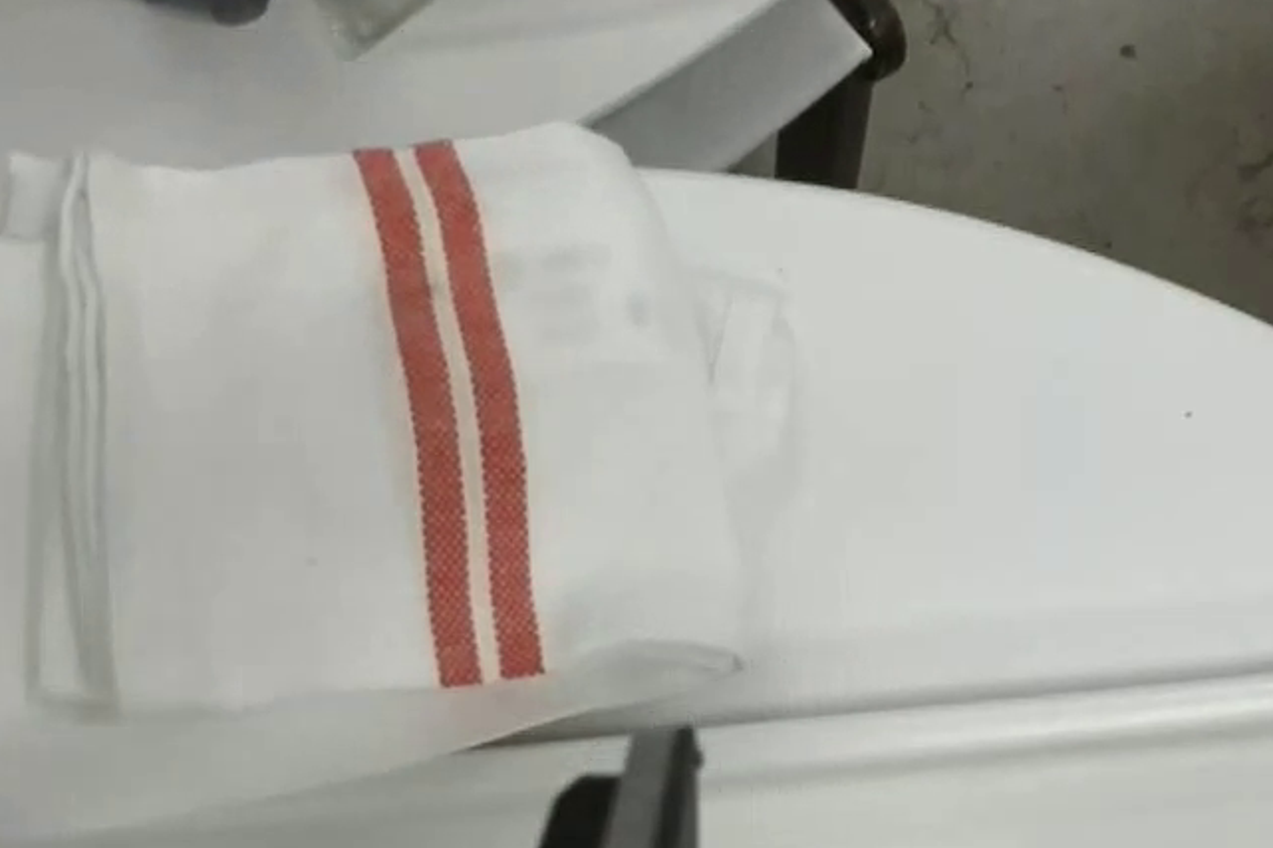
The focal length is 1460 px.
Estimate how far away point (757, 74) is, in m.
0.781
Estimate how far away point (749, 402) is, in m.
0.379
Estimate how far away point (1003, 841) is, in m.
0.378
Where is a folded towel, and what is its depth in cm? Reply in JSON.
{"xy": [239, 439], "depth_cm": 32.5}
